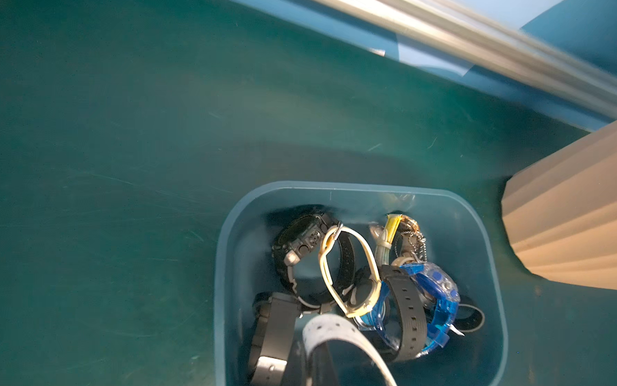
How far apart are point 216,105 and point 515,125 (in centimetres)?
44.9

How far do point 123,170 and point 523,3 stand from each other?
425 millimetres

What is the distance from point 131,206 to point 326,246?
164 millimetres

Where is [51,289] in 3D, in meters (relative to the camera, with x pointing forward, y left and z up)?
(0.162, 0.183, -0.064)

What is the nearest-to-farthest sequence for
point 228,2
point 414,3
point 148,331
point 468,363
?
point 148,331 < point 468,363 < point 414,3 < point 228,2

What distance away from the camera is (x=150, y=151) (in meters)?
0.204

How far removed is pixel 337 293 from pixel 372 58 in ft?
0.917

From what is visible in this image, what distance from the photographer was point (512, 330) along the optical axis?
0.284m

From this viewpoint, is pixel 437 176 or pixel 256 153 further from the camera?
pixel 437 176

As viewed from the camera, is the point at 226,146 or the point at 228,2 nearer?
the point at 226,146

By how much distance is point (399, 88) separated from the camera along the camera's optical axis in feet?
1.041

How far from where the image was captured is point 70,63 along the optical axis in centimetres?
20.0

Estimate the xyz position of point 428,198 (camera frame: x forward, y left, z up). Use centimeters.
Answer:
(21.0, -10.8, -0.5)

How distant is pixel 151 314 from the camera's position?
17.6 cm

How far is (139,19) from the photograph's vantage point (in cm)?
22.8

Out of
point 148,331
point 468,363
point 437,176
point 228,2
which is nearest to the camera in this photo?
point 148,331

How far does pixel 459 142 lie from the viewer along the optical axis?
1.080 ft

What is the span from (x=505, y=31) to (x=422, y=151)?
0.491 ft

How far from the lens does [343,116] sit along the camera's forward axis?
27.8 centimetres

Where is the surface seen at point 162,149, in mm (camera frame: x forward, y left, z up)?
(207, 129, 35)

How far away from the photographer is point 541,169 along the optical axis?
0.292 m

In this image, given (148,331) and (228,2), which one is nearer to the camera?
(148,331)

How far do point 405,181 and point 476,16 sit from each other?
0.184m
